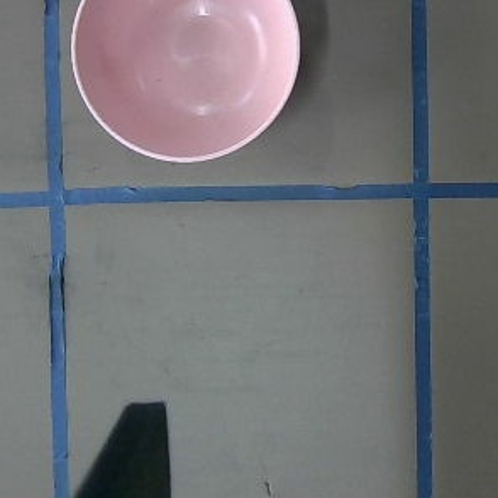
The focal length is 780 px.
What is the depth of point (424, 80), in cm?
50.9
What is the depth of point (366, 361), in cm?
51.2
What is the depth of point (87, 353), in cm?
51.8
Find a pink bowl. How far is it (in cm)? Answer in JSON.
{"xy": [185, 43], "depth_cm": 50.8}
